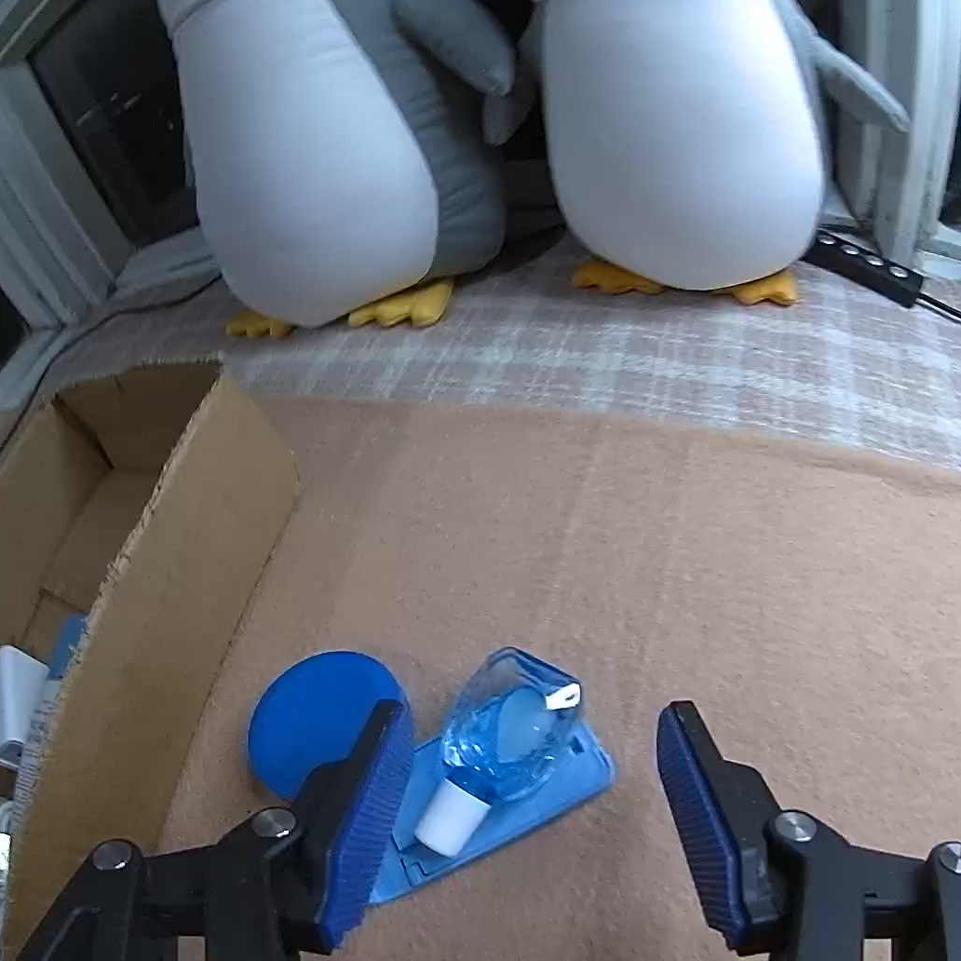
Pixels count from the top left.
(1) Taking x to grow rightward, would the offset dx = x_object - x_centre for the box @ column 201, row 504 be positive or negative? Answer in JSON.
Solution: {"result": "negative"}
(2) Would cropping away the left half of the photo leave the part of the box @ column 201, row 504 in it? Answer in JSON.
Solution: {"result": "no"}
